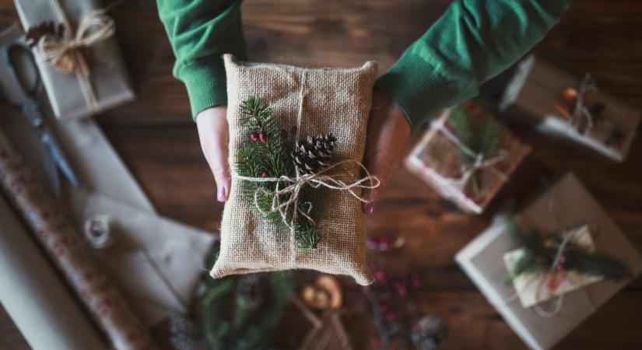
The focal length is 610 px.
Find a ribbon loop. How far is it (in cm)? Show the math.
Location: (313, 183)
Edge pixels: (255, 201), (375, 176)
Size in pixels = √((375 − 255)² + (201 − 176)²) = 123 px
Real size ≈ 13.3 cm
Distance = focal length × real size / size in pixels = 610 × 13.3 / 123 = 66.0 cm
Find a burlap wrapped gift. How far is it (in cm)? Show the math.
Location: (310, 118)
Edge pixels: (289, 267), (308, 68)
Size in pixels = √((308 − 289)² + (267 − 68)²) = 200 px
Real size ≈ 22.7 cm
Distance = focal length × real size / size in pixels = 610 × 22.7 / 200 = 69.2 cm
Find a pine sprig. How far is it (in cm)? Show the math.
Location: (271, 166)
Edge pixels: (246, 100), (302, 250)
Size in pixels = √((302 − 246)² + (250 − 100)²) = 160 px
Real size ≈ 17.5 cm
Distance = focal length × real size / size in pixels = 610 × 17.5 / 160 = 66.7 cm
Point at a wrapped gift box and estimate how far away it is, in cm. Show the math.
Location: (560, 106)
Edge pixels: (510, 81), (632, 137)
Size in pixels = √((632 − 510)² + (137 − 81)²) = 134 px
Real size ≈ 22.3 cm
Distance = focal length × real size / size in pixels = 610 × 22.3 / 134 = 101.5 cm
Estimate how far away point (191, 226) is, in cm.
106.3
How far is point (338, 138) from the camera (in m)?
0.690
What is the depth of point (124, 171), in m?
1.059
